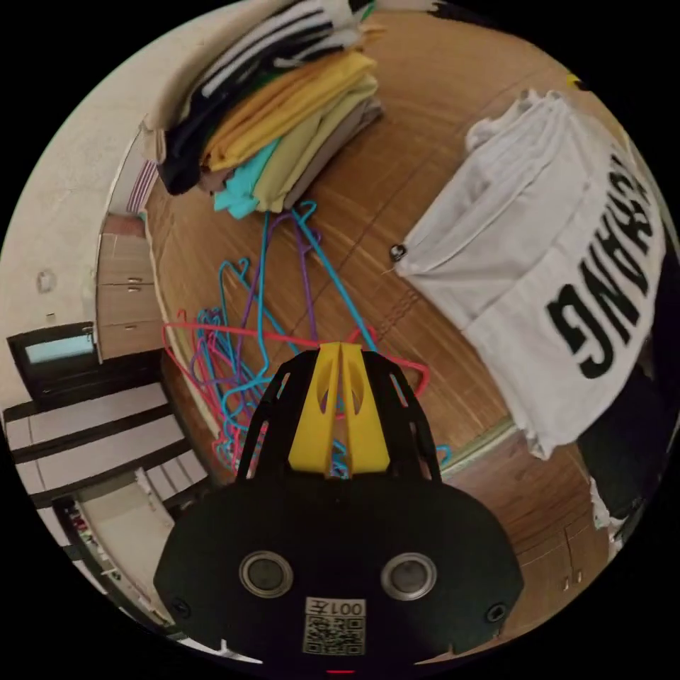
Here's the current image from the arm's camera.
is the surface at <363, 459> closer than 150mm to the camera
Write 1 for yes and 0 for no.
1

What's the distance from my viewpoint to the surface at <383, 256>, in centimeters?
22.9

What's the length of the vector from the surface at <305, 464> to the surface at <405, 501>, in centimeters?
3.5

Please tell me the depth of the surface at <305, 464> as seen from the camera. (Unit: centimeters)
6.1

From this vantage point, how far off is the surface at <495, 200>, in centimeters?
13.5

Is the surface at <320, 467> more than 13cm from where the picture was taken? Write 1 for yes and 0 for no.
0

